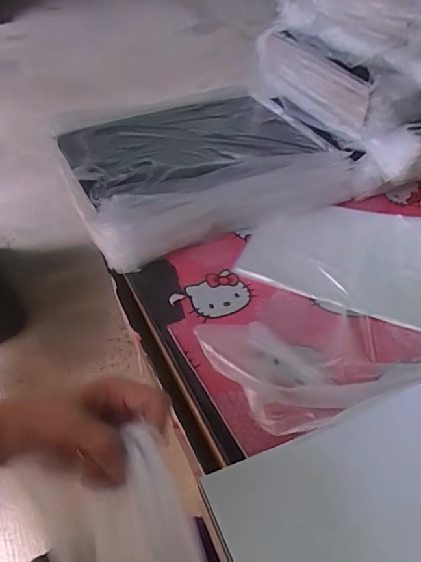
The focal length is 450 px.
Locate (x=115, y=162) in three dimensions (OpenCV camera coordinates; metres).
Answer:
(-0.143, -0.178, 0.673)

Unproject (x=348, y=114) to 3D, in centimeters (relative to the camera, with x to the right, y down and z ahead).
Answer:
(21.8, -26.3, 70.8)

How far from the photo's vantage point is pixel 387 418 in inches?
16.64

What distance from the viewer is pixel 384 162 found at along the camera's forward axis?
0.685m

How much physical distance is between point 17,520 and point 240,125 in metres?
1.172

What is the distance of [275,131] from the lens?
76.9 centimetres

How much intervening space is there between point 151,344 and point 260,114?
0.495 m

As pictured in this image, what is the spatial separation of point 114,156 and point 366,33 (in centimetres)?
40.9

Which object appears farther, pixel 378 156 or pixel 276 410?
pixel 378 156

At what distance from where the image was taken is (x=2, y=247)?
199.2cm

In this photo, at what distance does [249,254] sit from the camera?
2.084 feet

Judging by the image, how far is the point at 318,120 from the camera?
31.62 inches

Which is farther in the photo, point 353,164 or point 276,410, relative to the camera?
point 353,164

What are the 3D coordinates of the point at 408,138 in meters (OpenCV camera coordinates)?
(0.289, -0.207, 0.652)

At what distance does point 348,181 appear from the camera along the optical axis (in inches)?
27.77

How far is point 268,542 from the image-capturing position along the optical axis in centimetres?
39.7

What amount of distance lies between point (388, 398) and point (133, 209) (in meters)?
0.368

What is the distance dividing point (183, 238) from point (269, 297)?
5.81 inches

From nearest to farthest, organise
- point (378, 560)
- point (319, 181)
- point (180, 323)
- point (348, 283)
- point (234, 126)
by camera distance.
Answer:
point (378, 560)
point (180, 323)
point (348, 283)
point (319, 181)
point (234, 126)

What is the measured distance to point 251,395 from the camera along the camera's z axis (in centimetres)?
45.4

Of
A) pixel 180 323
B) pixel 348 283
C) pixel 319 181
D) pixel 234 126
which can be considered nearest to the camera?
pixel 180 323

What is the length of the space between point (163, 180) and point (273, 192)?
0.552ft
